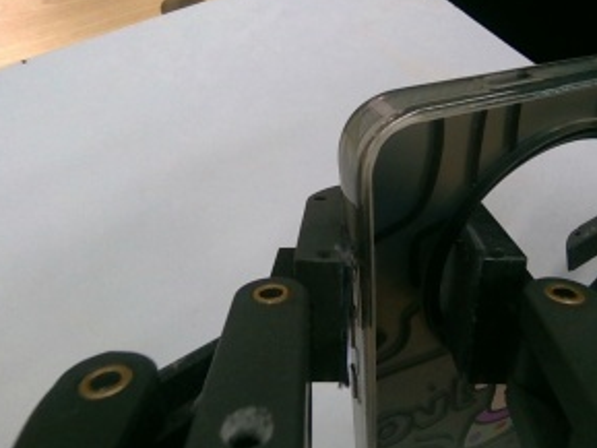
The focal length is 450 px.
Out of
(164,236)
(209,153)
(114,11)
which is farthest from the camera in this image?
(114,11)

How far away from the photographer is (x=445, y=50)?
43.2 centimetres

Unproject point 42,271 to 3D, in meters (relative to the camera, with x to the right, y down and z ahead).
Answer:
(-0.132, 0.025, 0.246)

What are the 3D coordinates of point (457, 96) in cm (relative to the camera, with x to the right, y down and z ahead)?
(2.2, -1.7, 5.9)

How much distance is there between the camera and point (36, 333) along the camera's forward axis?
0.230m

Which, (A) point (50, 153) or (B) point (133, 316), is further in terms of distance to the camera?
(A) point (50, 153)

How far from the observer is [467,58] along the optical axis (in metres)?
0.433

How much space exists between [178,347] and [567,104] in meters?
0.219

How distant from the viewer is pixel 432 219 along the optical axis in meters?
0.065

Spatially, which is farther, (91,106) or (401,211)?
(91,106)

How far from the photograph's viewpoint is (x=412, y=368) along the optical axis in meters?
0.082

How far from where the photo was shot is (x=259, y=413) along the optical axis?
5.2cm

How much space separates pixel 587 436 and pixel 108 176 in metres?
0.283

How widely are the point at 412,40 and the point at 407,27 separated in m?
0.019

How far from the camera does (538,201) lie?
1.138 ft

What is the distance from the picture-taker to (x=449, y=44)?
439 mm

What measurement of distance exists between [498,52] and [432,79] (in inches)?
4.28

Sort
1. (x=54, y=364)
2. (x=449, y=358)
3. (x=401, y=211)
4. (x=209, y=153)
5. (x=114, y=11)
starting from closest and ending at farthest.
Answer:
(x=401, y=211)
(x=449, y=358)
(x=54, y=364)
(x=209, y=153)
(x=114, y=11)

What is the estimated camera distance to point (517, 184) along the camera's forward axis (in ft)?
1.154

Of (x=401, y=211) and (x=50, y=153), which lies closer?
(x=401, y=211)

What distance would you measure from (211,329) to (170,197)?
0.088 meters

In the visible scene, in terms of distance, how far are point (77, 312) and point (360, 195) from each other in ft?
0.721

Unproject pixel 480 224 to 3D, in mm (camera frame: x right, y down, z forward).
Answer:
(30, 0, 72)
